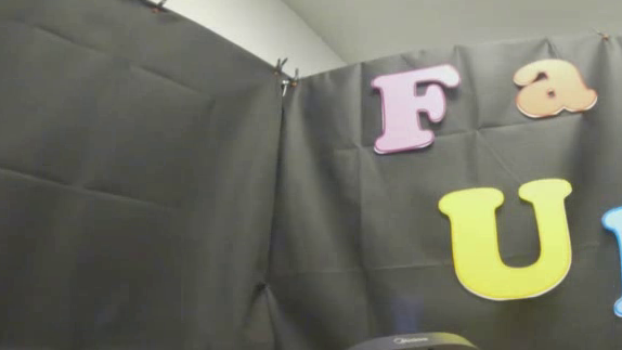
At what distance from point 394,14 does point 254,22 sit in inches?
42.75

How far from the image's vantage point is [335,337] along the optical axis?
2.888 feet

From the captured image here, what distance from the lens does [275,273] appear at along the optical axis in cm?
104.1

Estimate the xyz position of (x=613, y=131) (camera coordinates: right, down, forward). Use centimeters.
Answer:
(82.0, -18.5, 69.1)

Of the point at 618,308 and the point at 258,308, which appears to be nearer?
the point at 618,308

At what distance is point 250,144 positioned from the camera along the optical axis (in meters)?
1.162

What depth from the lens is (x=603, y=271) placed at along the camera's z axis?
562 millimetres

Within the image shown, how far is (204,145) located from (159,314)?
53.9 centimetres

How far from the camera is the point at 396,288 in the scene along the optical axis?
0.845 metres

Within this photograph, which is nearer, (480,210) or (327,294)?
(480,210)

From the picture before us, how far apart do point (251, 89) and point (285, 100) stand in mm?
168

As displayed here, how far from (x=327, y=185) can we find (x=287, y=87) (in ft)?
1.875

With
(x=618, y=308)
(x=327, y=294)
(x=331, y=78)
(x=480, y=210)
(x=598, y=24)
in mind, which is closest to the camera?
(x=618, y=308)

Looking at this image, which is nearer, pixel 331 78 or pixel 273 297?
pixel 273 297

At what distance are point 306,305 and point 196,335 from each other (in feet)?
1.140

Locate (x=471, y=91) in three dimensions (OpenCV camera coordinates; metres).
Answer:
(0.486, -0.318, 0.984)

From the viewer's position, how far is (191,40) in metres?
1.044

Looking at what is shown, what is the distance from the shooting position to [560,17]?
1776 mm

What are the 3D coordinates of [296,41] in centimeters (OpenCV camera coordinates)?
(-16.9, -113.9, 245.8)

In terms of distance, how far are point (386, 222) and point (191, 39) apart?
933 mm

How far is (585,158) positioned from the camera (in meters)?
0.715

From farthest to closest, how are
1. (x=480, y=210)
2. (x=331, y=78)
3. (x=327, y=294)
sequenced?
1. (x=331, y=78)
2. (x=327, y=294)
3. (x=480, y=210)

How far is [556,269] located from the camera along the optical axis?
63.6 centimetres
